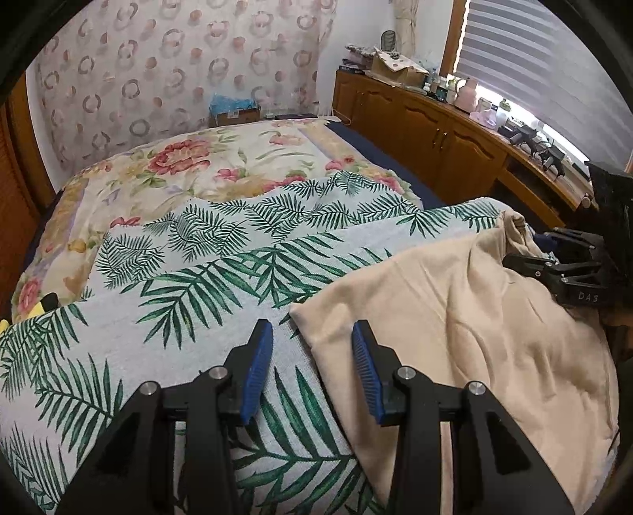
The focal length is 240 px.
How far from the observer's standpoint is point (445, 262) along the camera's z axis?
0.491ft

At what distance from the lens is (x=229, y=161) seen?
772 mm

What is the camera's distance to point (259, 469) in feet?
0.259

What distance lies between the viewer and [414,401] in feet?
0.204

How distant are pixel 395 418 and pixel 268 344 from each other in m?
0.065

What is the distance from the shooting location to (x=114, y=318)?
114 mm

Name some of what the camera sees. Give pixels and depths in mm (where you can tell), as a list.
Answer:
- window blind (546, 60)
- long wooden cabinet (431, 131): 1084 mm
- flowered quilt (166, 174): 693 mm
- palm-leaf cover (222, 254)

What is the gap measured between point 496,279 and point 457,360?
0.079 m

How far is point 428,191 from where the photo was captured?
76.5 centimetres

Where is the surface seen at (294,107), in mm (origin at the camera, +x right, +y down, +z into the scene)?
(-158, -1215, 1614)

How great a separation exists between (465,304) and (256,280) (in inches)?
5.08

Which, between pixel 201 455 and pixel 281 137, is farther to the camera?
pixel 281 137

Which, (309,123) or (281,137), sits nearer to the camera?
(281,137)

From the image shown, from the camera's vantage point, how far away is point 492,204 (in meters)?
0.249

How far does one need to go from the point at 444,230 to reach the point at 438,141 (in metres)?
1.214

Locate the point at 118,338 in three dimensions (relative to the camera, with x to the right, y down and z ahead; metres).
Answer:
(-0.118, 0.046, 0.106)

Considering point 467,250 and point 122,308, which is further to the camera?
point 467,250

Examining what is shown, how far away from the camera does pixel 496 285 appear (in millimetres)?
137
